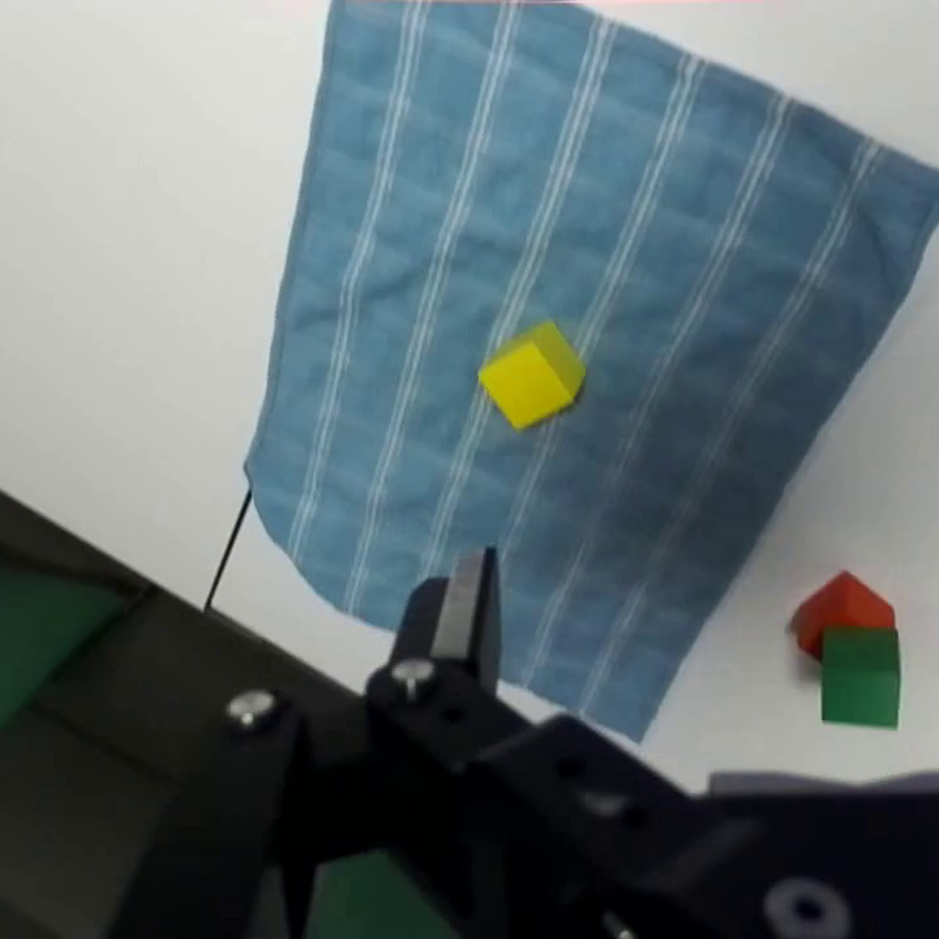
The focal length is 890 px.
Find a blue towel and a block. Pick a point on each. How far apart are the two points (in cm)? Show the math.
Blue towel: at (560, 178), depth ≈ 57.4 cm
Block: at (531, 376), depth ≈ 59.9 cm
Gap across the image ≈ 12.6 cm
Depth gap = 59.9 - 57.4 = 2.5 cm
Straight-line distance = √(gap across the image² + depth gap²) = √(12.6² + 2.5²) = 12.8 cm
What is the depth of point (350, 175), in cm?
61.1
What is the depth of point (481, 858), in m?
0.10
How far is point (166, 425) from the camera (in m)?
0.77
